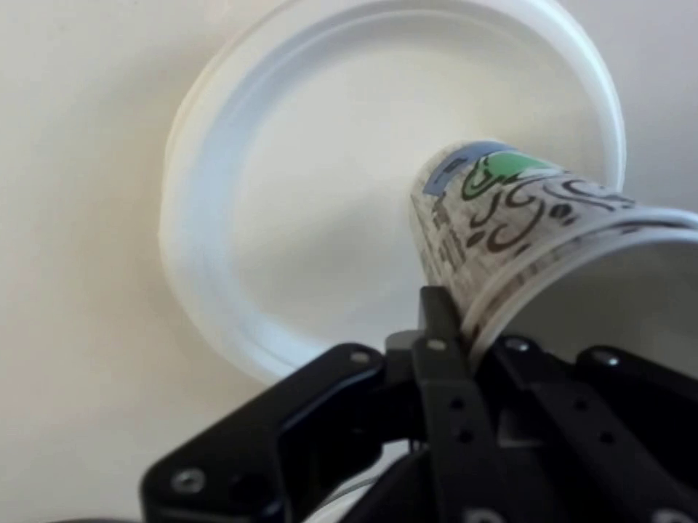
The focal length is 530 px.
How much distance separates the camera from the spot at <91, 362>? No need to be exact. 269 mm, roughly.
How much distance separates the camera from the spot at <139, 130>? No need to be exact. 221 mm, roughly.
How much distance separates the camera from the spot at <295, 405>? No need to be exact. 102 mm, roughly.
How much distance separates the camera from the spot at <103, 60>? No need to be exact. 206 mm, roughly.
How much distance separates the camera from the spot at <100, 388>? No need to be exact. 278 mm, roughly.
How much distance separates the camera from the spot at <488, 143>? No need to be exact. 215 mm, roughly.
